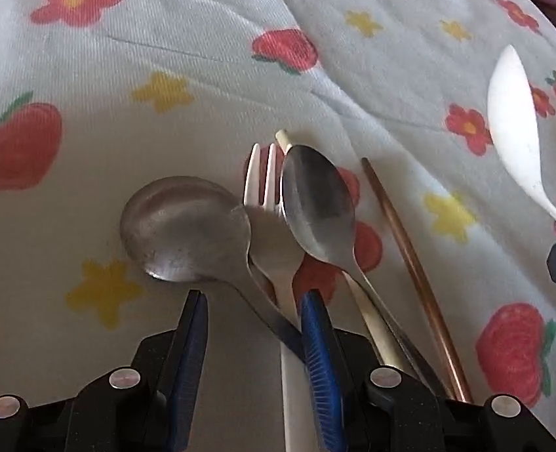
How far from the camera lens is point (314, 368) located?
0.100 meters

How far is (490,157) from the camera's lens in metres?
0.196

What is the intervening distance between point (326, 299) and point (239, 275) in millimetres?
33

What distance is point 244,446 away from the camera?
116 millimetres

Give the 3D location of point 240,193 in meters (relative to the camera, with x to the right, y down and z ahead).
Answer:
(-0.014, -0.013, 0.155)

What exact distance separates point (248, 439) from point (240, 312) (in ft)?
0.143

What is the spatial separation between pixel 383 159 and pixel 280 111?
52mm

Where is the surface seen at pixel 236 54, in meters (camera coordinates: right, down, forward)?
(-0.020, -0.085, 0.189)

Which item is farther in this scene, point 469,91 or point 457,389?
point 469,91

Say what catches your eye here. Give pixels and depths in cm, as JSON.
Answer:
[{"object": "white plastic fork", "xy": [275, 241], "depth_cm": 14.6}, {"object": "round steel ladle spoon", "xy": [185, 228], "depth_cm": 13.9}]

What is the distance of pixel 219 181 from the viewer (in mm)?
155

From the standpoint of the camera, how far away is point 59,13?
18.1 cm

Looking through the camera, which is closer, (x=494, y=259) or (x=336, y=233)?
(x=336, y=233)

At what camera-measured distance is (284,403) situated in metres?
0.124

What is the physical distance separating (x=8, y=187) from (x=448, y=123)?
21.4cm

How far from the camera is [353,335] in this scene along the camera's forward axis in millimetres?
101

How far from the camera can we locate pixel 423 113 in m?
0.198

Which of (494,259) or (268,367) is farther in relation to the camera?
(494,259)
